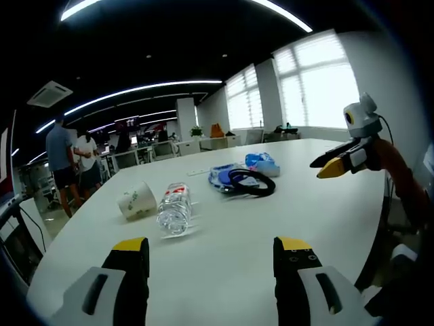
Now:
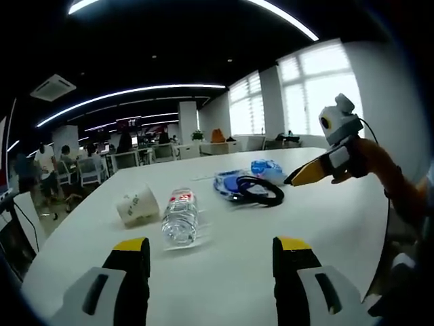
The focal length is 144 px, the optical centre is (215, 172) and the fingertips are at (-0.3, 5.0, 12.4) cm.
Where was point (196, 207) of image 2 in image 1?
[188, 199]
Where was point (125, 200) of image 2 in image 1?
[125, 196]
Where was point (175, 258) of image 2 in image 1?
[170, 245]
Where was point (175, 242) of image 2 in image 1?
[170, 231]
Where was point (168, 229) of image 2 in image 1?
[163, 219]
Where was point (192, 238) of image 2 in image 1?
[185, 227]
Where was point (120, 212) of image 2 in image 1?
[121, 208]
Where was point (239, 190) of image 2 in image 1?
[231, 182]
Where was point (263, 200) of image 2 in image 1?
[254, 191]
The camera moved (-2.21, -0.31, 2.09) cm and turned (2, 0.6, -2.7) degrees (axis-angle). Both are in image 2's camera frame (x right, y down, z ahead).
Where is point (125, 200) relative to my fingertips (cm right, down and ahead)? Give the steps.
In image 1: (125, 196)
Lens distortion: too large to triangulate
Depth ≈ 25.2 cm
Right of the camera ≈ -18.7 cm
Down from the camera ≈ 5.7 cm
Offset = (right, down, depth) - fingertips = (-18.7, 5.7, 25.2) - (-0.3, 5.0, 12.4) = (-18.4, 0.7, 12.8) cm
Is that point where the fingertips would close? no
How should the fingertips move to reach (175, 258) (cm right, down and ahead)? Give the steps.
In image 1: (170, 245)
Lens distortion: too large to triangulate
Depth ≈ 17.6 cm
Right of the camera ≈ -5.8 cm
Down from the camera ≈ 12.4 cm
Offset = (right, down, depth) - fingertips = (-5.8, 12.4, 17.6) - (-0.3, 5.0, 12.4) = (-5.5, 7.4, 5.2) cm
Is that point where the fingertips would close? no
